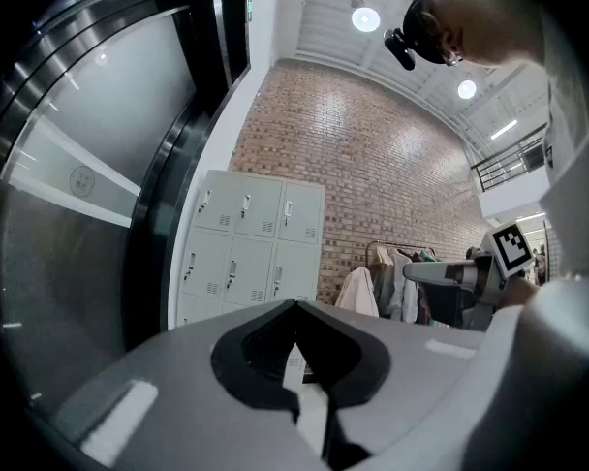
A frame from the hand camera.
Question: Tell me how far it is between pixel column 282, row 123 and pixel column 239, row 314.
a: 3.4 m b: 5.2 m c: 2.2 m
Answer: c

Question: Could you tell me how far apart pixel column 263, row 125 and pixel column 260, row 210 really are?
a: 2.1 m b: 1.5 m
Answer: b

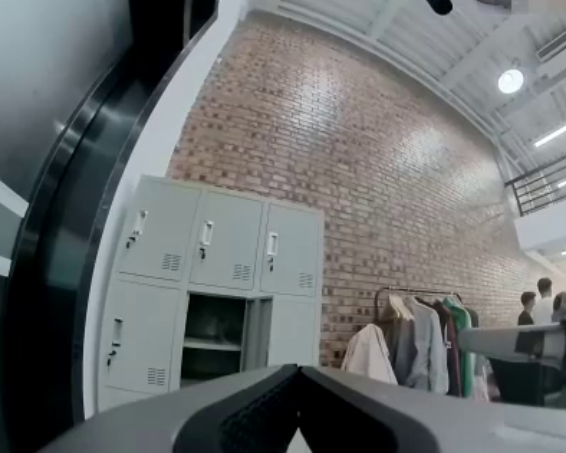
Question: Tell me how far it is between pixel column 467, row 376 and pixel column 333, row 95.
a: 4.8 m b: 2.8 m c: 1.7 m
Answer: b

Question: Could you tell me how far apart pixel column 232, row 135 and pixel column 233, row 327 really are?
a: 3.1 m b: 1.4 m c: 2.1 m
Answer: b

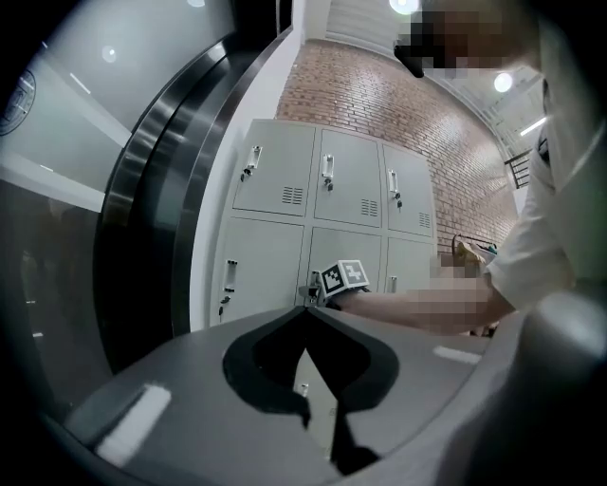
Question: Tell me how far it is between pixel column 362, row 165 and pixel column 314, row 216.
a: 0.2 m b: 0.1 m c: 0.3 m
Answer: c

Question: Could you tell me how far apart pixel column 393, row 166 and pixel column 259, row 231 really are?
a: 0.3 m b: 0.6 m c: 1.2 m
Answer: b

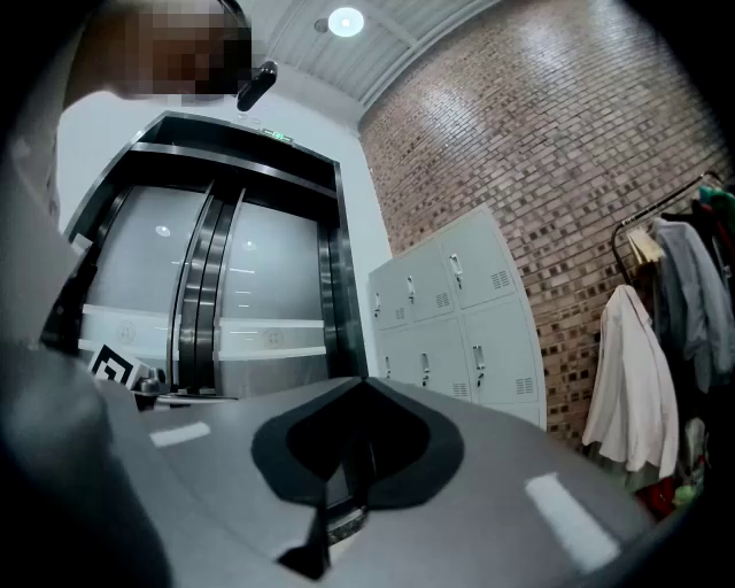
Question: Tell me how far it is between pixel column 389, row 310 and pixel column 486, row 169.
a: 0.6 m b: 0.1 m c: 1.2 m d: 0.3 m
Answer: c

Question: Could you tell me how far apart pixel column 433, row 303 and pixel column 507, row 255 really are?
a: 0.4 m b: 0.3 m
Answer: a

